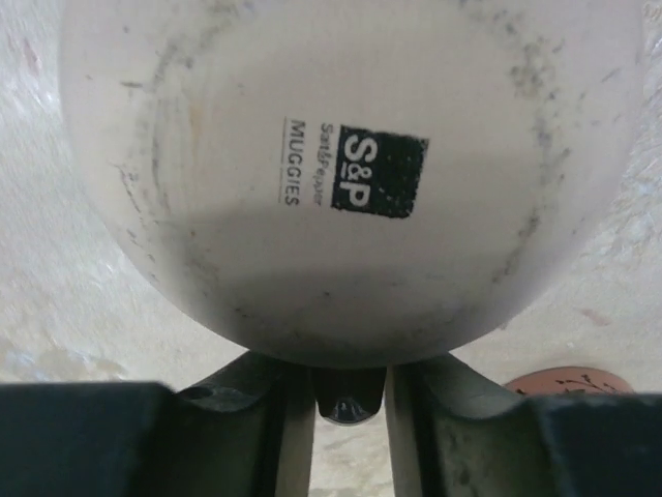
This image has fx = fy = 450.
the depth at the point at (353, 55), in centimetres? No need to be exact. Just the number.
6
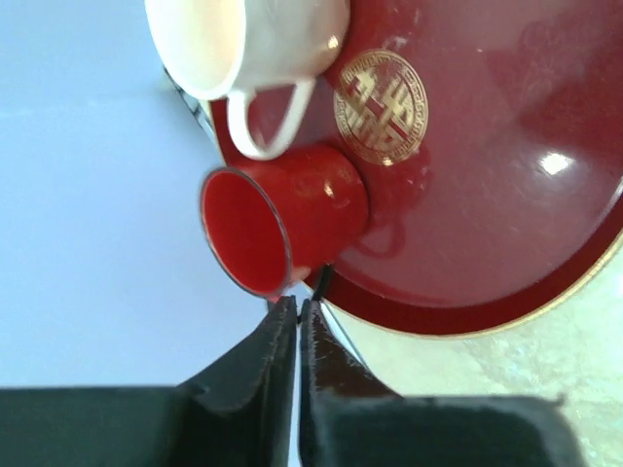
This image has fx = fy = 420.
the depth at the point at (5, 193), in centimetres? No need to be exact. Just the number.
34
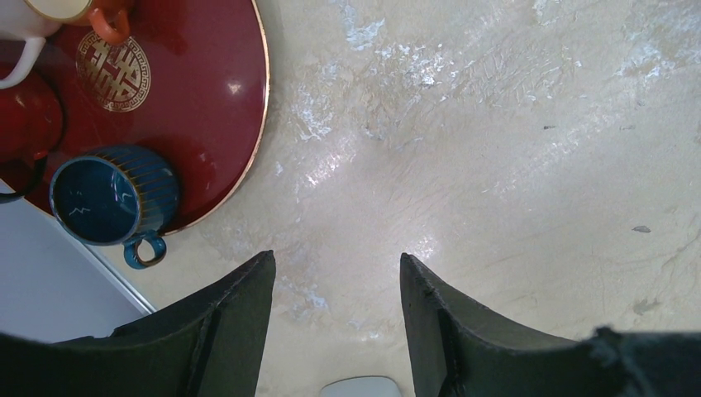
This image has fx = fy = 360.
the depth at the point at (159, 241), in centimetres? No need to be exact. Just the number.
32
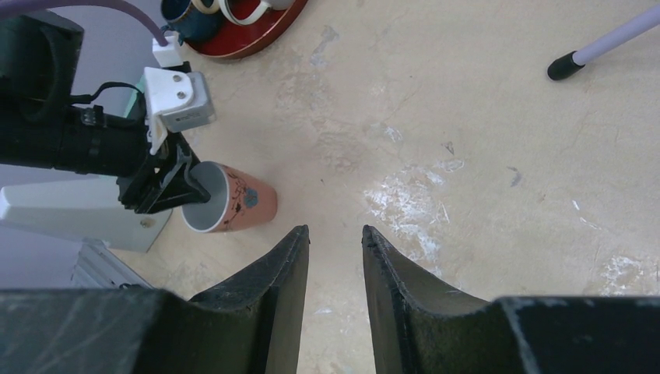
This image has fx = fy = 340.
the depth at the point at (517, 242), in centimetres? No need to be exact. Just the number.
32
